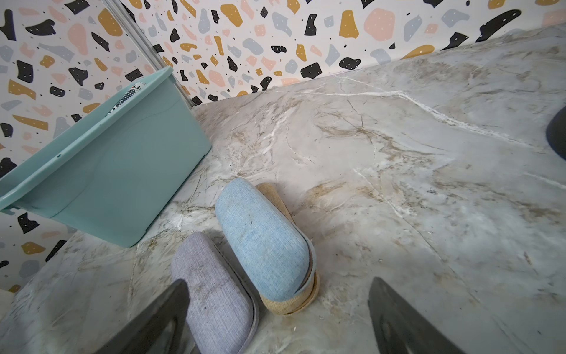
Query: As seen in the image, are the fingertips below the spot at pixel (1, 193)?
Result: yes
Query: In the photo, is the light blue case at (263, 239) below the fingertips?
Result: no
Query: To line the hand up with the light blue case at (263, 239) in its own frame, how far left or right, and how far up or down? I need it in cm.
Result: 1.6 left, then 4.5 down
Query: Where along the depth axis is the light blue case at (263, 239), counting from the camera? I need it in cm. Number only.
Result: 18.6
